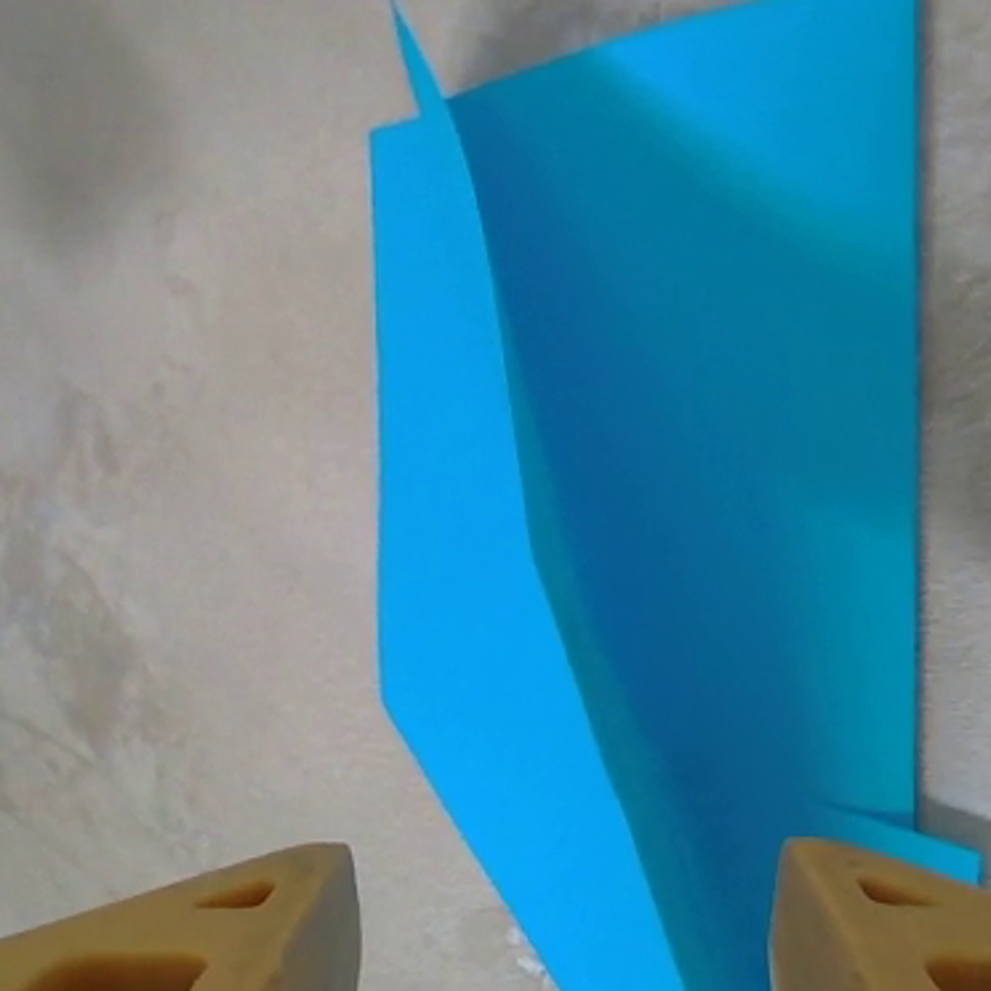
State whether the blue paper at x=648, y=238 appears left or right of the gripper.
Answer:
The answer is right.
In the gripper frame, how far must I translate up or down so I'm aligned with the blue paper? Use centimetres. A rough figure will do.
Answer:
Approximately 4 centimetres up.
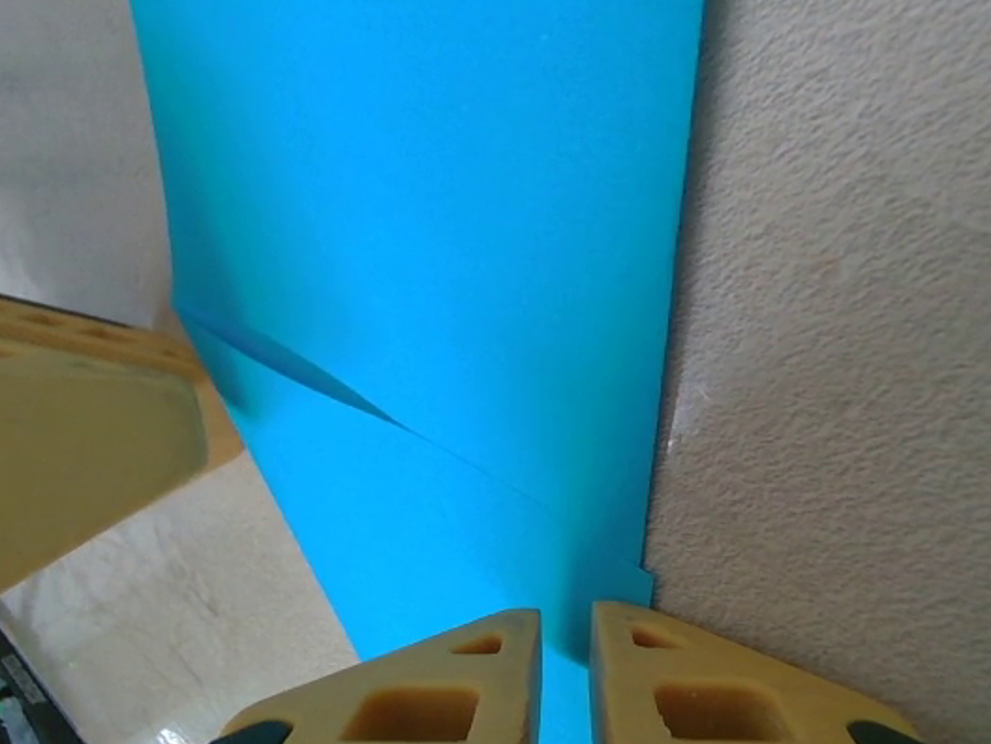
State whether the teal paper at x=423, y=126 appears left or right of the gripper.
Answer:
The answer is left.
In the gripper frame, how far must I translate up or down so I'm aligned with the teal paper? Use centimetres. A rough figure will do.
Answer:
Approximately 6 centimetres up.
